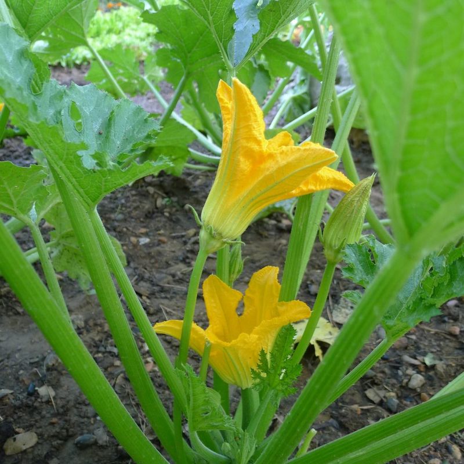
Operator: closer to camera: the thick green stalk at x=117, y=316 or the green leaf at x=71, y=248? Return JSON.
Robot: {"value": "thick green stalk"}
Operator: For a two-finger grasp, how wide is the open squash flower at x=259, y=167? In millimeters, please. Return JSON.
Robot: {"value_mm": 107}
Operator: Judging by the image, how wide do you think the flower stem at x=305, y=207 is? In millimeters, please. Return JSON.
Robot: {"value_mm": 17}
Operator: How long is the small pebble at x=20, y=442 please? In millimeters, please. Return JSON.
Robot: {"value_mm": 36}
